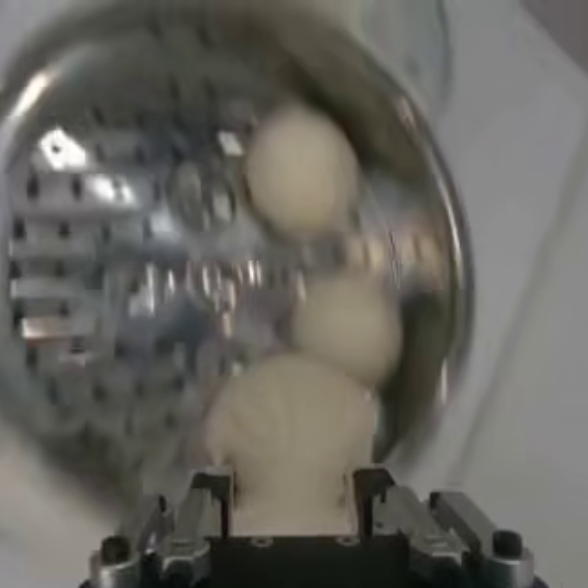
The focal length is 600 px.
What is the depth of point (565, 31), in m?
0.756
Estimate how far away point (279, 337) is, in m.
0.390
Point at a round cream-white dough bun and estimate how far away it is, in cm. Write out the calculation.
Location: (301, 158)
Edges: (274, 228), (329, 118)
Size in pixels = √((329 - 274)² + (228 - 118)²) = 123 px
Physical size ≈ 7.8 cm
Distance = focal length × physical size / size in pixels = 600 × 7.8 / 123 = 38.0 cm
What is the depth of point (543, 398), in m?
0.611
